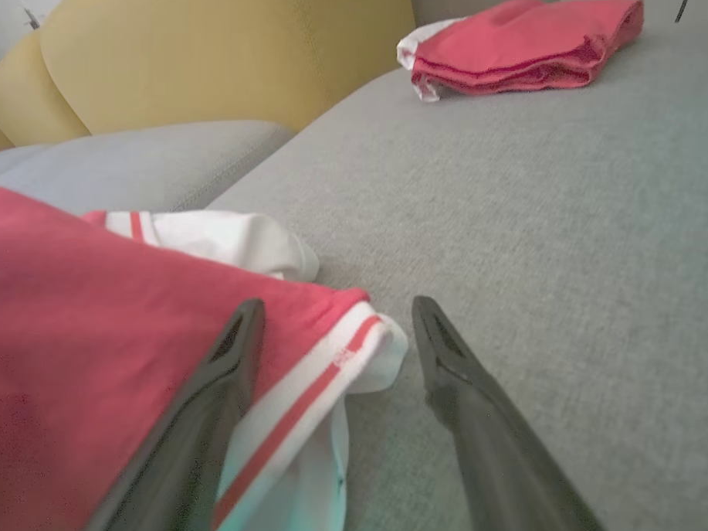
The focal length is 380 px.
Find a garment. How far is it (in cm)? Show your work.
Location: (533, 44)
Endpoints: (414, 55), (638, 34)
Size in the image = √((638 − 414)² + (55 − 34)²) = 225 px
Actual size ≈ 17.5 cm
Depth = focal length × actual size / size in the image = 380 × 17.5 / 225 = 29.6 cm
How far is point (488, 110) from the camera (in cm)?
26.8
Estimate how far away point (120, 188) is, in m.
0.513
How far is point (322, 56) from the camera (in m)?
0.567
